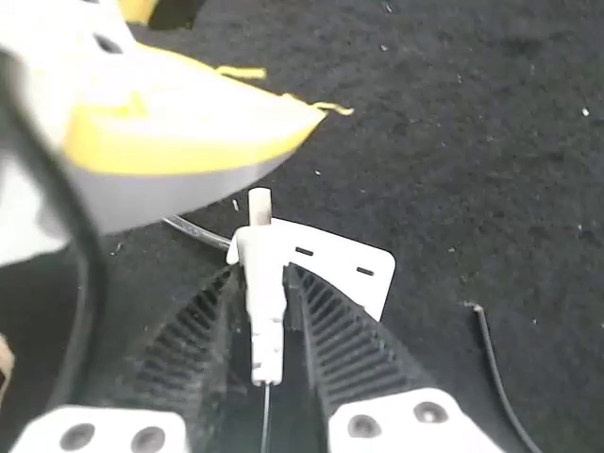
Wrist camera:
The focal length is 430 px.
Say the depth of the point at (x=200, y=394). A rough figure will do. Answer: Maybe 81 millimetres.
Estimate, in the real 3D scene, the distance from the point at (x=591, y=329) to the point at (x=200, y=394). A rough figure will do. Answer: Best guess: 151 millimetres.
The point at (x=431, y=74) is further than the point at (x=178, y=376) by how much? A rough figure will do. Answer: Roughly 85 millimetres.
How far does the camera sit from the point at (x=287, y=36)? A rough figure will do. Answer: It's 171 millimetres away.
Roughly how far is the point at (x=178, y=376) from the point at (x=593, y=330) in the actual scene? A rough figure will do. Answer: About 155 millimetres, straight-line.
